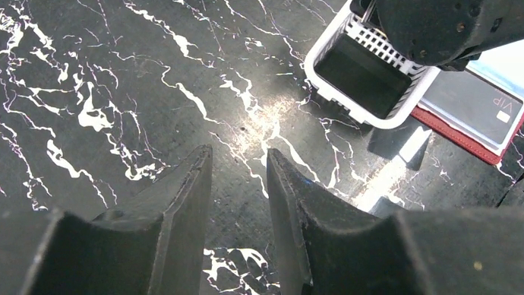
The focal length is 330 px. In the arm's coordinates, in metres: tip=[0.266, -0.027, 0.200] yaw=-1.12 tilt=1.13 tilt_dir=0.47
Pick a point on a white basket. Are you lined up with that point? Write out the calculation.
White basket: pixel (348, 25)
Spot straight below the gripper: (246, 180)
Offset right in the image ≈ 0.108 m
Offset up in the image ≈ 0.159 m
Image right, in the arm's axes = (cos(yaw), sin(yaw)) = (cos(-1.12), sin(-1.12)) = (0.436, -0.900)
Image up, in the arm's axes = (-sin(yaw), cos(yaw)) = (0.900, 0.436)
Move = offset right × image right + offset up × image up = 0.108 × (0.436, -0.900) + 0.159 × (0.900, 0.436) = (0.190, -0.028) m
New position = tip + move = (0.266, -0.027) + (0.190, -0.028) = (0.456, -0.055) m
Length of the move = √(0.190² + (-0.028)²) = 0.192 m
Lined up (within 0.02 m)? 0.192 ≥ 0.02, so no
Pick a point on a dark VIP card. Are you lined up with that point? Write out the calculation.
Dark VIP card: pixel (484, 108)
Spot straight below the gripper: (246, 180)
Offset right in the image ≈ 0.238 m
Offset up in the image ≈ 0.069 m
Image right, in the arm's axes = (cos(yaw), sin(yaw)) = (cos(-1.12), sin(-1.12)) = (0.436, -0.900)
Image up, in the arm's axes = (-sin(yaw), cos(yaw)) = (0.900, 0.436)
Move = offset right × image right + offset up × image up = 0.238 × (0.436, -0.900) + 0.069 × (0.900, 0.436) = (0.166, -0.184) m
New position = tip + move = (0.266, -0.027) + (0.166, -0.184) = (0.432, -0.211) m
Length of the move = √(0.166² + (-0.184)²) = 0.248 m
Lined up (within 0.02 m)? 0.248 ≥ 0.02, so no
